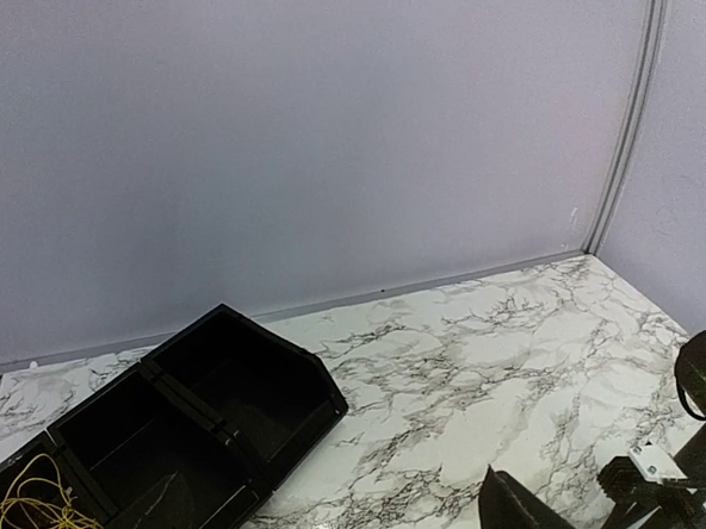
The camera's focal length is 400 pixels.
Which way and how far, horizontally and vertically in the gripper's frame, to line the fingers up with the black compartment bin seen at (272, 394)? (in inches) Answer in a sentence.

To center the black compartment bin seen at (272, 394) on the tool axis, the gripper moves 2.7 in left and 8.1 in down.

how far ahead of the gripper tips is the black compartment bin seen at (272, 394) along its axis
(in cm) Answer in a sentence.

Ignoring sideways offset, the black compartment bin seen at (272, 394) is ahead of the fingertips along the approach axis by 29.3 cm.

